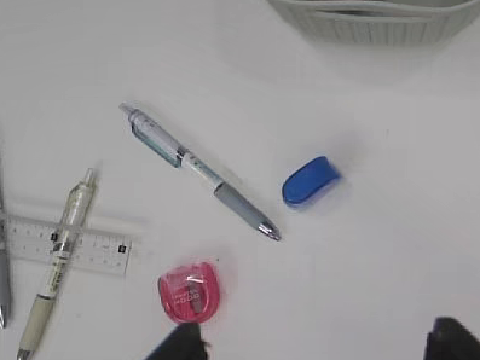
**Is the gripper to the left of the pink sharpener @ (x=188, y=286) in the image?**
No.

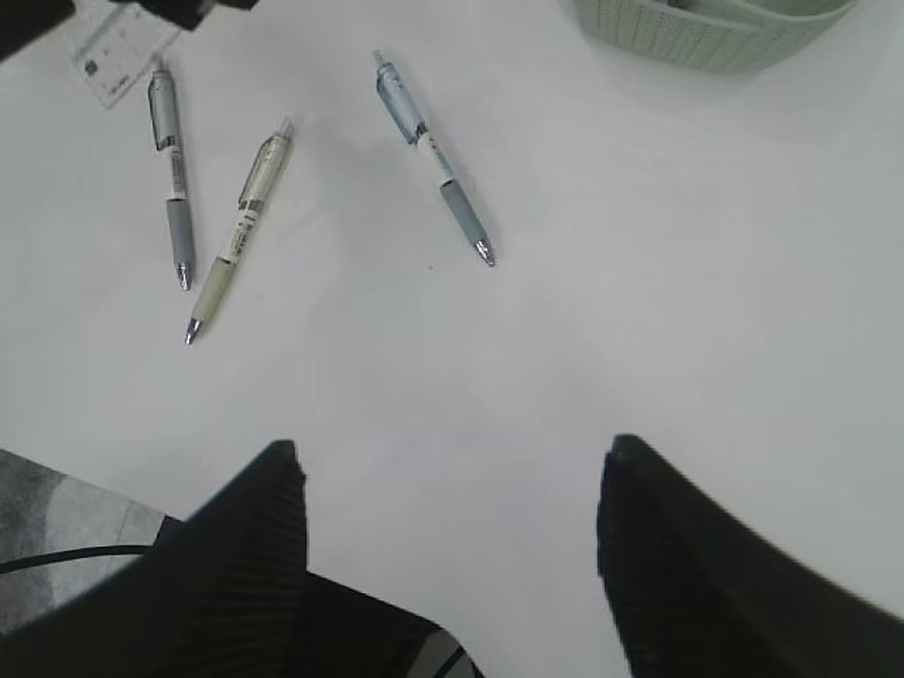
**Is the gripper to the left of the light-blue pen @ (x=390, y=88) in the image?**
No.

